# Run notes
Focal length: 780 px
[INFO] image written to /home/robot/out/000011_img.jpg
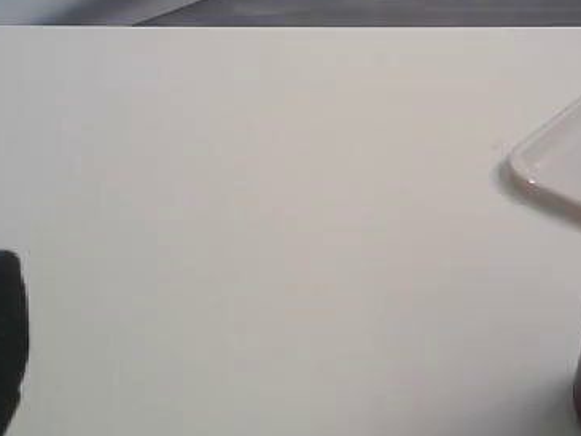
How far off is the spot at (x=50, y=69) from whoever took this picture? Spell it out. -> Six hundred thirty-two millimetres.
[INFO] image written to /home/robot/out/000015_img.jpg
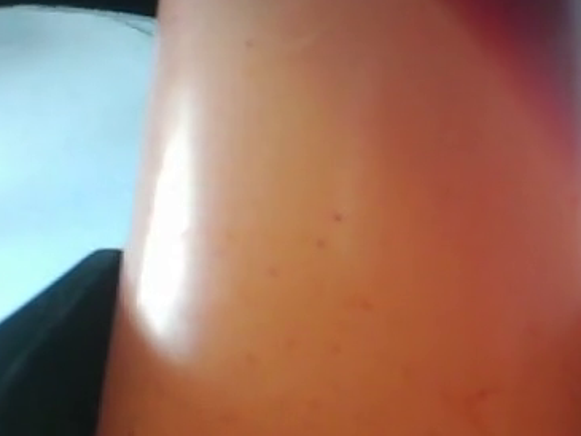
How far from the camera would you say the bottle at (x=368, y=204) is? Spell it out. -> Eighty-three millimetres.
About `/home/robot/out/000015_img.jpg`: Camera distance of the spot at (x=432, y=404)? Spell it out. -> Eighty-two millimetres.
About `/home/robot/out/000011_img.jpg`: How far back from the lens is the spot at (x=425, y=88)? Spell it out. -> Five hundred ninety-six millimetres.
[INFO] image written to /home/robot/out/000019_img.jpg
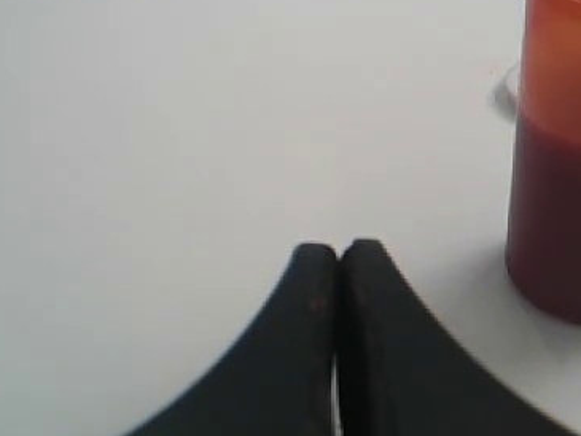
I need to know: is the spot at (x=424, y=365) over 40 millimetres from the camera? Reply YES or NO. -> YES.
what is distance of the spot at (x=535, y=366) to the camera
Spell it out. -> Three hundred thirty-four millimetres.
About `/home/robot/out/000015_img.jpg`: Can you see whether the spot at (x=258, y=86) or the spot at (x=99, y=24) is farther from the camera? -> The spot at (x=99, y=24).
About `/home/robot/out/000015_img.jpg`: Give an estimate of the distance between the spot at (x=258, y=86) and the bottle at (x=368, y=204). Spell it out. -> Nineteen millimetres.
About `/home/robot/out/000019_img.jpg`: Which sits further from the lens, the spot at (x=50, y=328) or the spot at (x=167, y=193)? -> The spot at (x=167, y=193).
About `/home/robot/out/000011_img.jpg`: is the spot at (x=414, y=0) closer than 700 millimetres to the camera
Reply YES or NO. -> NO.
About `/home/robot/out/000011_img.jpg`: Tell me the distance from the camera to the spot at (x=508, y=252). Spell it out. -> Four hundred forty millimetres.
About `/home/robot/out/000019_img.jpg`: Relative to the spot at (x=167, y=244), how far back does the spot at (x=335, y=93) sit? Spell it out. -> Ninety-five millimetres.
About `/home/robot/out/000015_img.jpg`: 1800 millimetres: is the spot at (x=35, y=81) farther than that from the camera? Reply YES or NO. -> NO.
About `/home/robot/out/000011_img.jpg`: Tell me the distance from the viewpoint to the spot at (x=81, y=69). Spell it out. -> Six hundred thirty-one millimetres.
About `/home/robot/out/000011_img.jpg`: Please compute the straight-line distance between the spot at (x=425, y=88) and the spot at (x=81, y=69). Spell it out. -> Two hundred seventy-five millimetres.
